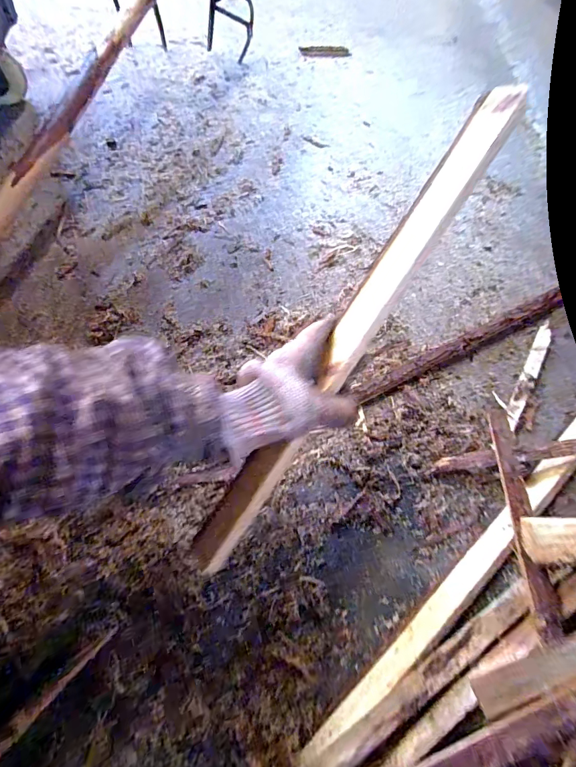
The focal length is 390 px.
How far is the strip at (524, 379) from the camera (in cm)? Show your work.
Endpoints: (548, 321), (507, 417)
Real size: about 13.2 cm
Size in pixels = sqrt((548 - 507)^2 + (417 - 321)^2) = 104 px
Distance = focal length * real size / size in pixels = 390 * 13.2 / 104 = 49.5 cm
